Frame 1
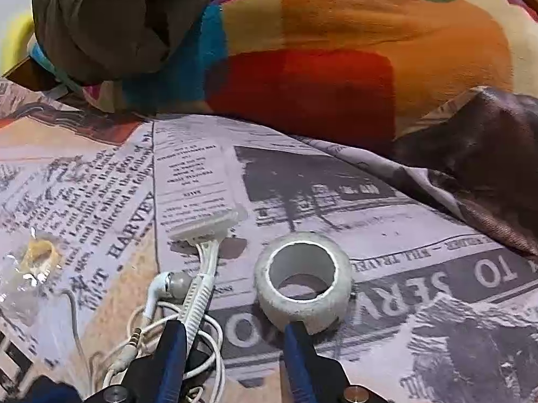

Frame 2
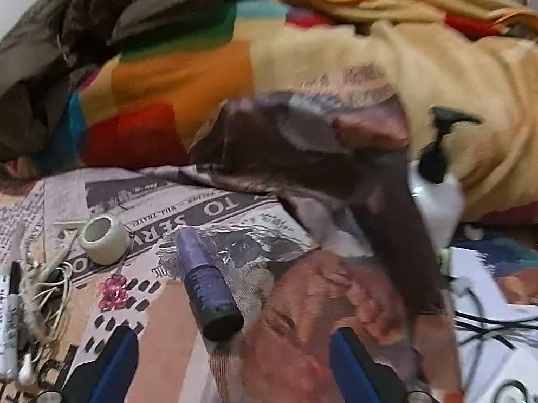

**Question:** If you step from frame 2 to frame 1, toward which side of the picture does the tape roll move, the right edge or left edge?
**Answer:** right edge

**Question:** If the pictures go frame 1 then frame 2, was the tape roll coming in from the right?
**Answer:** yes

